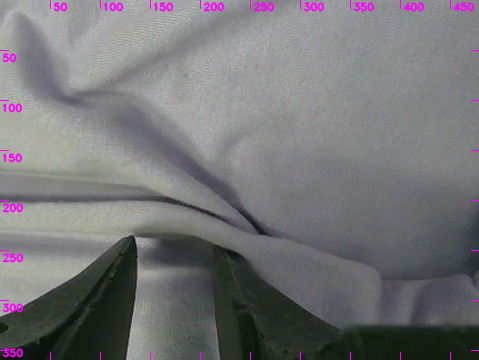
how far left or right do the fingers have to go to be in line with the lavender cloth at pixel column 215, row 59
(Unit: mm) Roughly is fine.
right 13

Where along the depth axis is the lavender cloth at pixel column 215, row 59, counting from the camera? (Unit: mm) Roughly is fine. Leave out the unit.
135

